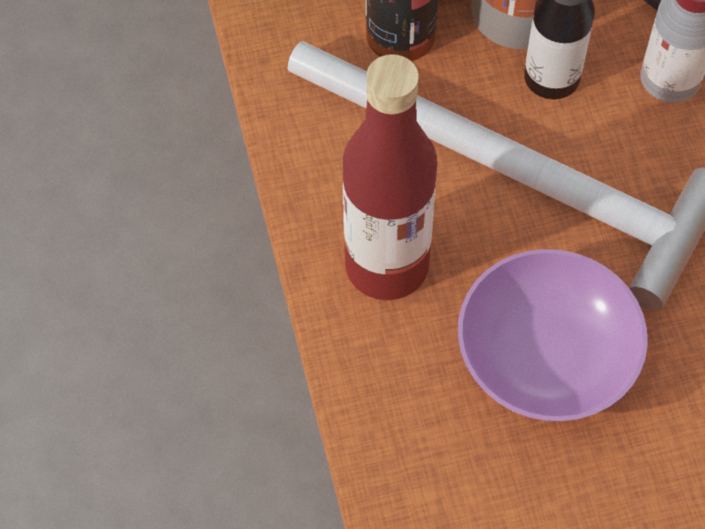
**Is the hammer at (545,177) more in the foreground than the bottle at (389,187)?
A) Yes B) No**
B

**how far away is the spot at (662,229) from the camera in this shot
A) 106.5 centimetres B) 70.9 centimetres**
A

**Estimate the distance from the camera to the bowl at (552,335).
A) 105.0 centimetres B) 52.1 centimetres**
A

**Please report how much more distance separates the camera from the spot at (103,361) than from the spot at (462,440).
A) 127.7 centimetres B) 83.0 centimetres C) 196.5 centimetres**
B

